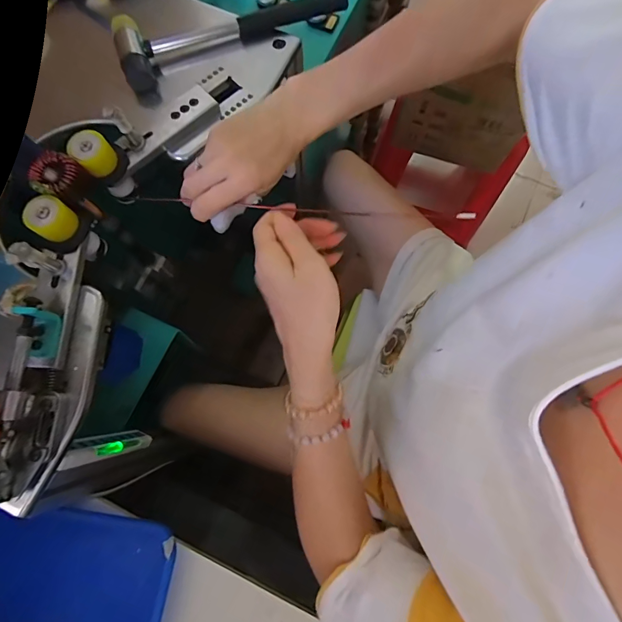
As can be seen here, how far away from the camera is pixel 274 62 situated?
16.64 inches

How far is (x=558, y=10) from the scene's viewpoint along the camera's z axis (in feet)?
0.848

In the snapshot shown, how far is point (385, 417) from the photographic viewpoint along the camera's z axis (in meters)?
0.400

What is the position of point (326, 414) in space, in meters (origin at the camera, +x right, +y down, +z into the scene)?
(0.012, 0.081, 0.290)

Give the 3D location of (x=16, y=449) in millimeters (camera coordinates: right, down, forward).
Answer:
(-239, 112, 301)

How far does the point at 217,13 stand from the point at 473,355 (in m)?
0.490

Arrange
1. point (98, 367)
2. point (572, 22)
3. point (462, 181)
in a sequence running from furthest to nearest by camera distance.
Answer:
1. point (462, 181)
2. point (98, 367)
3. point (572, 22)

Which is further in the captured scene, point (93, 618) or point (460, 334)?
point (93, 618)

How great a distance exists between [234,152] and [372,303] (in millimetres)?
409

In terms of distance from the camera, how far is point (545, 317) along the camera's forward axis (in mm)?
265

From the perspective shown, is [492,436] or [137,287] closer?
[492,436]

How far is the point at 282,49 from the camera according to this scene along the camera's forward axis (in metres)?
0.423

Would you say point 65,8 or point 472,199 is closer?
point 65,8

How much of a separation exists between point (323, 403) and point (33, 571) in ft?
1.509

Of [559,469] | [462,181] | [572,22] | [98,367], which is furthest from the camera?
[462,181]

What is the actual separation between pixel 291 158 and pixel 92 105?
324 millimetres

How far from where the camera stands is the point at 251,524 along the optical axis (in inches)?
33.21

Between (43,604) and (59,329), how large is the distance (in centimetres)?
35.5

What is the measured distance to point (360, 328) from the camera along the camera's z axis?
0.665 m

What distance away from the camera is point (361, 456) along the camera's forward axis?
20.32 inches

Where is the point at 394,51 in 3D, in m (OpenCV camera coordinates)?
(0.071, -0.220, 0.315)

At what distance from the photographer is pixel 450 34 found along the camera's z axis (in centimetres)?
30.4
